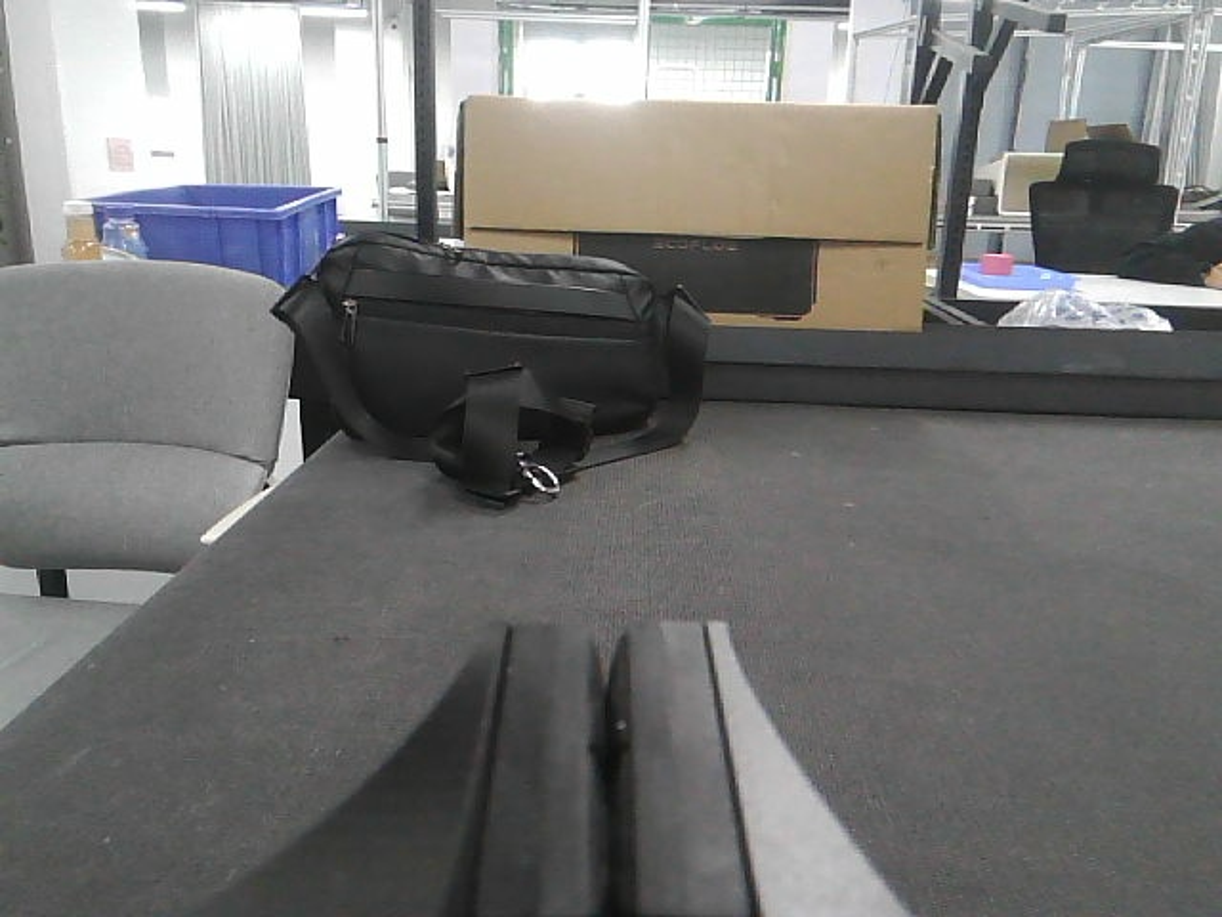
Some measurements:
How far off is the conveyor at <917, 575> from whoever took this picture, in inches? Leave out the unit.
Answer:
21.6
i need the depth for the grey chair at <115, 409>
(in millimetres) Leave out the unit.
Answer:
1178
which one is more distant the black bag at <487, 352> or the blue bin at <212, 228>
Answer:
blue bin
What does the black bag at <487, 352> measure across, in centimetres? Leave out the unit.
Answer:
33.3
